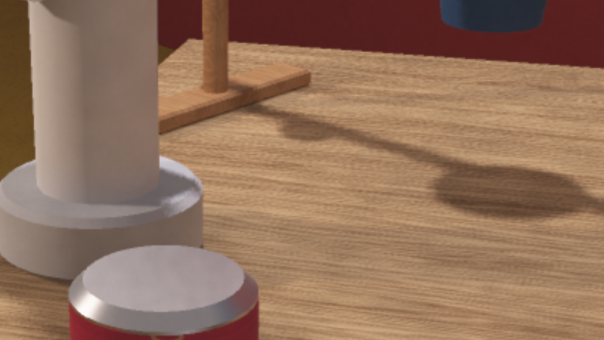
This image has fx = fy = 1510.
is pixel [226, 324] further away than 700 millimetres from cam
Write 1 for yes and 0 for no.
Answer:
0
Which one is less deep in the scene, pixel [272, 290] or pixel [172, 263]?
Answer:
pixel [172, 263]
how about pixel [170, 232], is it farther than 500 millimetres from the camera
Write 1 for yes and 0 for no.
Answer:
1
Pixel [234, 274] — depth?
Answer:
420 millimetres
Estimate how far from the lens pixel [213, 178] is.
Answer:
874 millimetres
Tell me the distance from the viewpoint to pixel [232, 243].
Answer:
784 millimetres
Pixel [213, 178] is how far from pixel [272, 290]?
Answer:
158 millimetres
